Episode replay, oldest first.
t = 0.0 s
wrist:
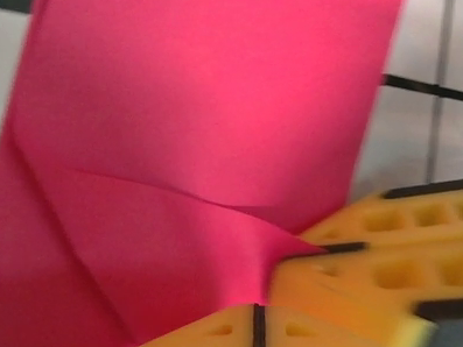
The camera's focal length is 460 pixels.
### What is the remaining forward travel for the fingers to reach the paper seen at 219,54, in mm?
Approx. 34 mm.

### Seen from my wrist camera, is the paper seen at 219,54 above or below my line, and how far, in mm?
48 mm up relative to the gripper axis.

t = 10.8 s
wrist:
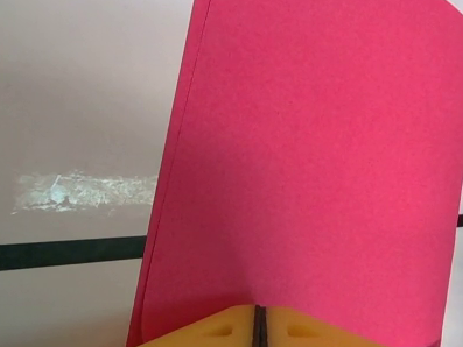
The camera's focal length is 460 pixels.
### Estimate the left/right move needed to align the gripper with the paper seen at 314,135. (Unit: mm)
Estimate: 13 mm to the right.

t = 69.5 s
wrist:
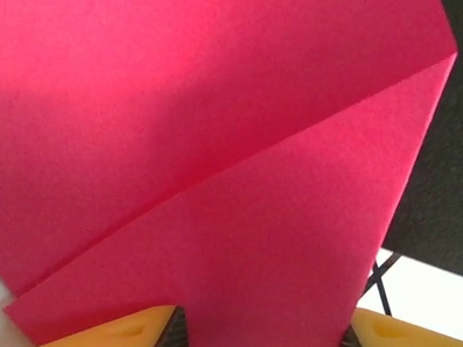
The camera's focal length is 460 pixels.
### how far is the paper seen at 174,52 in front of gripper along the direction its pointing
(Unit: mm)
The paper seen at 174,52: 9 mm.

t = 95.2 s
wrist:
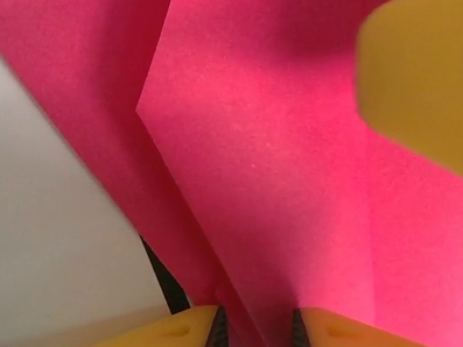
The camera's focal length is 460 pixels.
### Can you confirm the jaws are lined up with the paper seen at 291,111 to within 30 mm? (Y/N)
N.

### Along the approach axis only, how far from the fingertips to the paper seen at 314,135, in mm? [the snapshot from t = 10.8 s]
The paper seen at 314,135: 29 mm.

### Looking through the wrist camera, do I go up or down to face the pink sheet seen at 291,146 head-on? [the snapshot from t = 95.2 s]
Up, as the camera sees it.

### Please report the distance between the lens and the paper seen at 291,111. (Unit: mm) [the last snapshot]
Close to 84 mm.

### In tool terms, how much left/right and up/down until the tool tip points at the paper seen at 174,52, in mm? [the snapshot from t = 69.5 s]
15 mm to the left and 54 mm up should do it.

